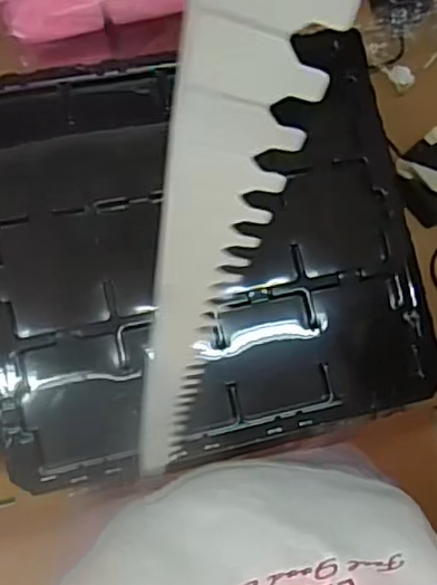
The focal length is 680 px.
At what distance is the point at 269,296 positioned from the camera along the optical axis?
22.75 inches

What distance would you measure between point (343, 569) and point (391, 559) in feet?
0.09

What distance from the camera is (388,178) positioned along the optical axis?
609mm

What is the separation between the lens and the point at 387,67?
72.8 centimetres

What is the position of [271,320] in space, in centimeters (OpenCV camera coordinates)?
(4.6, 2.5, 57.7)

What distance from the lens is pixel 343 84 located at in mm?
610

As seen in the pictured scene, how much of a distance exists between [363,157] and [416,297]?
131 millimetres

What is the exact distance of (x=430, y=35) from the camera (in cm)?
73.9

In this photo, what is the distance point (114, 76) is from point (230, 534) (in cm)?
39.3

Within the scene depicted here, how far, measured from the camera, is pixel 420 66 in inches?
29.12

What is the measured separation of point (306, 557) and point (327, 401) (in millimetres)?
233

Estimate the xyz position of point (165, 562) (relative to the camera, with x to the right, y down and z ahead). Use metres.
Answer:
(-0.031, 0.161, 0.395)

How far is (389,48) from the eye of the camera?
71.5 cm

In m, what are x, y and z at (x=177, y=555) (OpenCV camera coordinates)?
(-0.024, 0.159, 0.398)

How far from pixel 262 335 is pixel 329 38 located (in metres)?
0.27

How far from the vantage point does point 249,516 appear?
0.43m

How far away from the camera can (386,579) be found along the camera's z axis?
1.007ft
